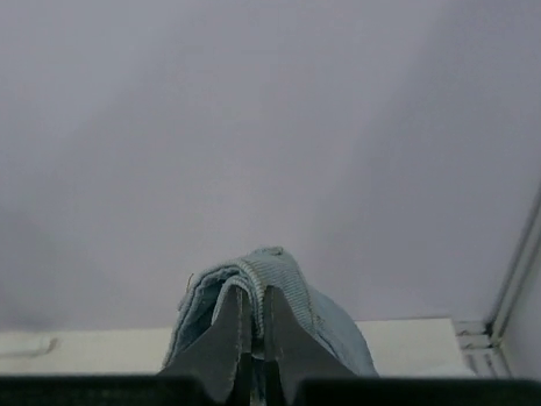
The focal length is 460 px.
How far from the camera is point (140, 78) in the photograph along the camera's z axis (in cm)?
56.2

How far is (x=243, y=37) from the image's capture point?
533 millimetres

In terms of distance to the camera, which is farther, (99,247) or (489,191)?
(99,247)

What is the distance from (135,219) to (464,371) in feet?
1.876

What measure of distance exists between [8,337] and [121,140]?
0.546 meters

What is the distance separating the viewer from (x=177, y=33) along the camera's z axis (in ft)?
1.737

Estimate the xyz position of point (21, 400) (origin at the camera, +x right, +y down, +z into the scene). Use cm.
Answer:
(-1.8, 1.5, 3.2)

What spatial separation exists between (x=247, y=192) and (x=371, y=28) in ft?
0.892

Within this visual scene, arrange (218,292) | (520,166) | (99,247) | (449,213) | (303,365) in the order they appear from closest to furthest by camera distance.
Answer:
(303,365) < (218,292) < (520,166) < (449,213) < (99,247)

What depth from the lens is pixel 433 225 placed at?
70.1cm

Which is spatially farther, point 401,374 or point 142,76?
point 401,374

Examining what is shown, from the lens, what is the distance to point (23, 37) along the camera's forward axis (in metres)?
0.534

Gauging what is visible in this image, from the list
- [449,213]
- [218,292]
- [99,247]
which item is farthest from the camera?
[99,247]

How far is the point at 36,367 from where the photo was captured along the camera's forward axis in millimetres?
832

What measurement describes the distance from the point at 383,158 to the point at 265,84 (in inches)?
7.50

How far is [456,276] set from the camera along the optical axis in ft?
2.538

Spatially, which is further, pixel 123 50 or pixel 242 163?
pixel 242 163

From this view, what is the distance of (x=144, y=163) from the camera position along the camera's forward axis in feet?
2.090

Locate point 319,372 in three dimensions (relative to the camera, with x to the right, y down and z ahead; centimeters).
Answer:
(0.9, 3.0, 7.8)

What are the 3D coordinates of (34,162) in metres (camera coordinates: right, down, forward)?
(-0.332, -0.057, 0.638)

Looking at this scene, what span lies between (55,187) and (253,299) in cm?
62.3

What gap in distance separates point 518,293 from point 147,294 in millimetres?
648

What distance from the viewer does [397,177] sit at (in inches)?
25.47
